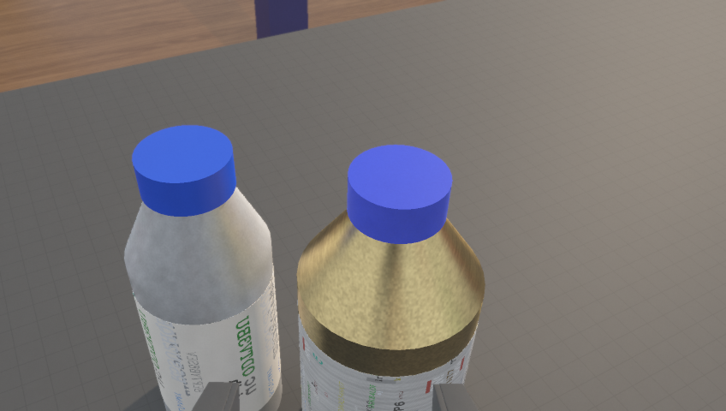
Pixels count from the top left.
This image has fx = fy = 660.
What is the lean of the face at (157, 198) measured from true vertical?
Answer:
About 0 deg.
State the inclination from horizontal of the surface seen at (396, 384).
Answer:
About 90 deg.
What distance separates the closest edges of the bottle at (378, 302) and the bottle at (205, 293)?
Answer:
About 1 centimeter.
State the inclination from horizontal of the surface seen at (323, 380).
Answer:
About 90 deg.
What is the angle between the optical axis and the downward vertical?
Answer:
About 49 deg.
